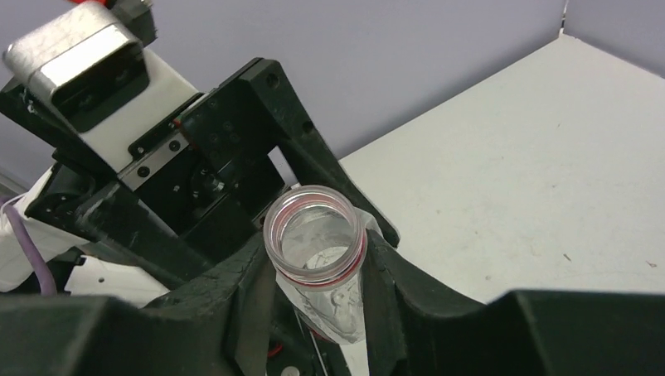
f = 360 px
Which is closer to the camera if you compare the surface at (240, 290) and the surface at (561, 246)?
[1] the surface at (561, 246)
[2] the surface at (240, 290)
[2] the surface at (240, 290)

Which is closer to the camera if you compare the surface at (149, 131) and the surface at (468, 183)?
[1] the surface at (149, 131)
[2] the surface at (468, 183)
[1] the surface at (149, 131)

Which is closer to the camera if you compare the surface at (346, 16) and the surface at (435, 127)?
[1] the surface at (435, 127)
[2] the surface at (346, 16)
[2] the surface at (346, 16)

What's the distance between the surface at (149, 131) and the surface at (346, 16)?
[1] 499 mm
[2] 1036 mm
[1] 499 mm

